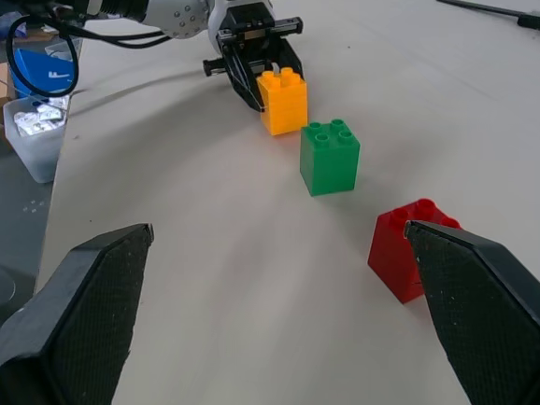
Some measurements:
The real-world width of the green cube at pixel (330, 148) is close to 4 cm.
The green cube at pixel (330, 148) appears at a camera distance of 23 cm.
